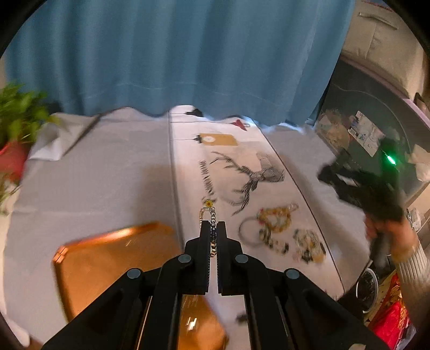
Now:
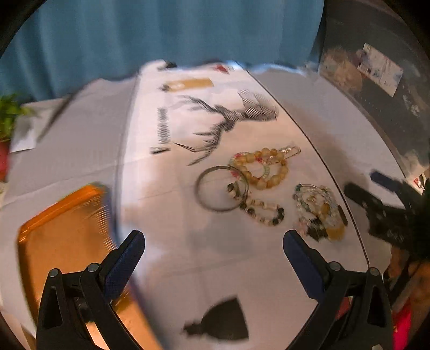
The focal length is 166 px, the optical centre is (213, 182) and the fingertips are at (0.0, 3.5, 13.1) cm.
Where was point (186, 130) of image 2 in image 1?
[225, 186]
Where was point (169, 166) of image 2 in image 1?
[218, 215]
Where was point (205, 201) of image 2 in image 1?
[244, 239]
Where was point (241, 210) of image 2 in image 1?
[265, 245]
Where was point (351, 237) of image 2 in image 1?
[328, 261]
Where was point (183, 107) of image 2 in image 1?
[219, 164]
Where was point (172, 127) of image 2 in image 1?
[215, 182]
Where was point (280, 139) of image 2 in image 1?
[286, 197]
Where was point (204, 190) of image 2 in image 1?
[244, 233]
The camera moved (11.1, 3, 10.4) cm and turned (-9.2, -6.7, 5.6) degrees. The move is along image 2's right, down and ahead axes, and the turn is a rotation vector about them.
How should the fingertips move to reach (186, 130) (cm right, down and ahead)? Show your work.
Same point in image 1: (225, 186)
Lens distortion: small
Without the rotation = (225, 186) rotated by (9.2, 6.7, -5.6) degrees = (244, 157)
Shift in x = 244 - 186 = 58 px
Pixels from centre = 244 - 213 = 31 px
Depth = (focal length * move right - pixels from centre * move ahead) / shift = (166 * 11.1 - 31 * 10.4) / 58 = (1842.6 - 322.4) / 58 = 1520.2 / 58 = 26.2 cm
Right of the camera ~ -4.5 cm
Down from the camera ~ -8.6 cm
Offset = (right, down, depth) - fingertips = (-4.5, -8.6, 26.2) - (0.0, 3.5, 13.1) = (-4.5, -12.1, 13.1) cm
Between the fingers? no
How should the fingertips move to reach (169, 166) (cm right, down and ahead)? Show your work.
Same point in image 1: (218, 215)
Lens distortion: small
Without the rotation = (218, 215) rotated by (9.2, 6.7, -5.6) degrees = (239, 187)
Shift in x = 239 - 169 = 70 px
Pixels from centre = 239 - 213 = 26 px
Depth = (focal length * move right - pixels from centre * move ahead) / shift = (166 * 11.1 - 26 * 10.4) / 70 = (1842.6 - 270.4) / 70 = 1572.2 / 70 = 22.5 cm
Right of the camera ~ -6.1 cm
Down from the camera ~ -2.3 cm
Offset = (right, down, depth) - fingertips = (-6.1, -2.3, 22.5) - (0.0, 3.5, 13.1) = (-6.1, -5.8, 9.4) cm
Between the fingers? no
